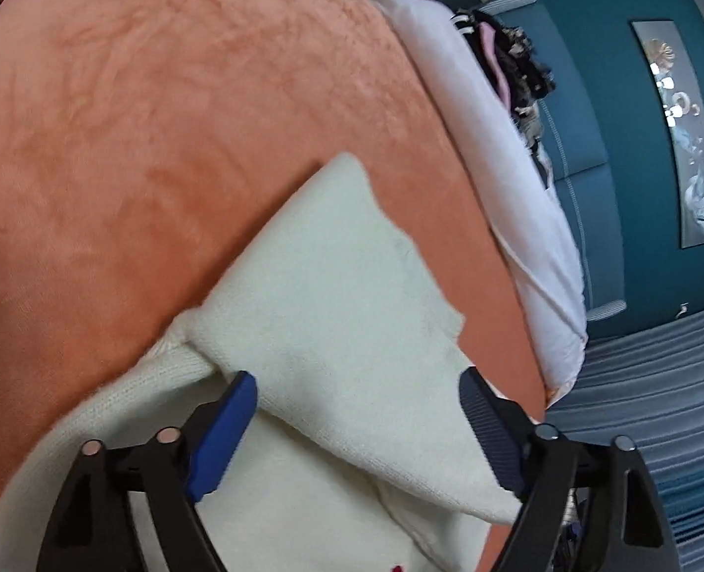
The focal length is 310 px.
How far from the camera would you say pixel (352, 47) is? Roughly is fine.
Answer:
I'd estimate 311 mm.
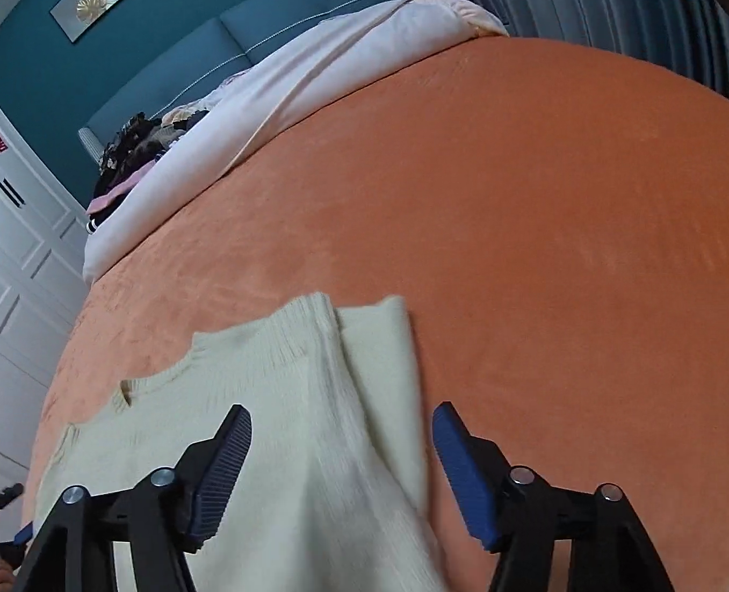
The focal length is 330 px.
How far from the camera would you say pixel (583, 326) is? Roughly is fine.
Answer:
I'd estimate 172 mm.
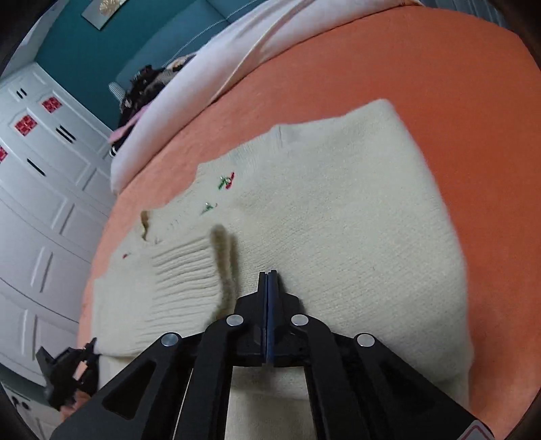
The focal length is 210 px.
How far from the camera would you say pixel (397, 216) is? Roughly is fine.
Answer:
I'd estimate 83 mm.
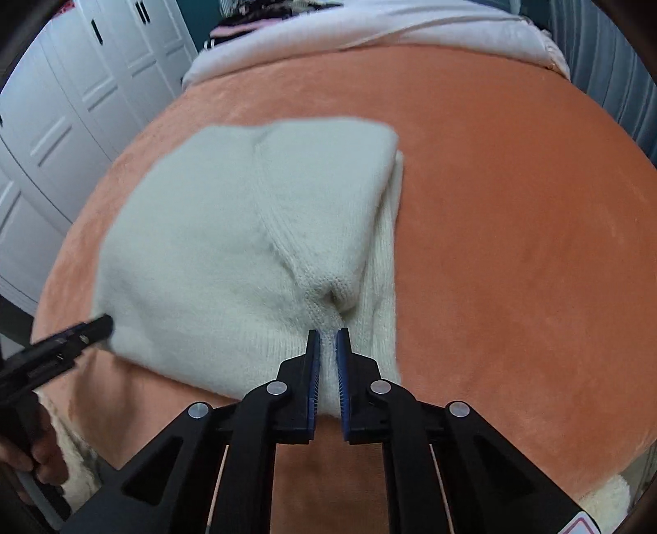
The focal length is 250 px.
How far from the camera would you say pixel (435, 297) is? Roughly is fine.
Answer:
I'd estimate 162 mm.
